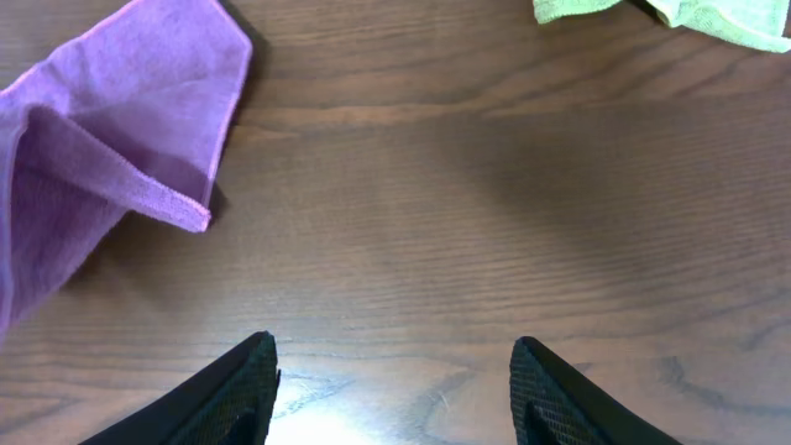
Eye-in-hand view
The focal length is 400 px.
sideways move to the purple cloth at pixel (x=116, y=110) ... Left: 21.9 centimeters
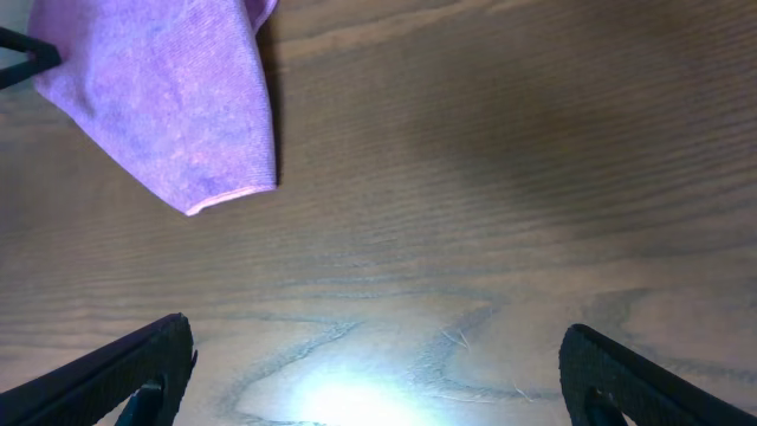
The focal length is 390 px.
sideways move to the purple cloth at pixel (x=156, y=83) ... Left: 16.6 centimeters
